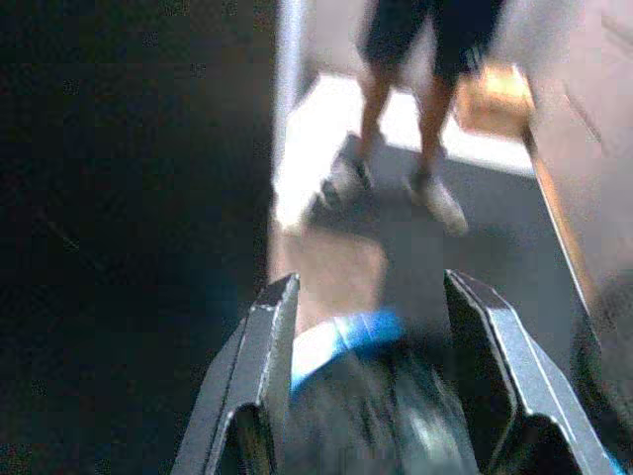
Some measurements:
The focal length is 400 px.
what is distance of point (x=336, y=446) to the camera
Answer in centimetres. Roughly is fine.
35

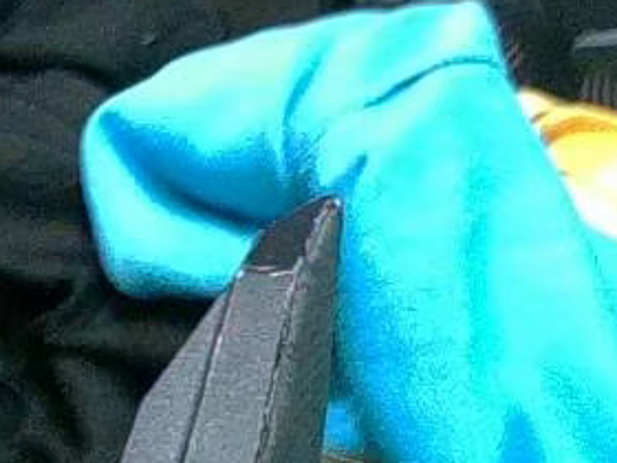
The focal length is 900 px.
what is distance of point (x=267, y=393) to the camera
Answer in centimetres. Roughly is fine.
8

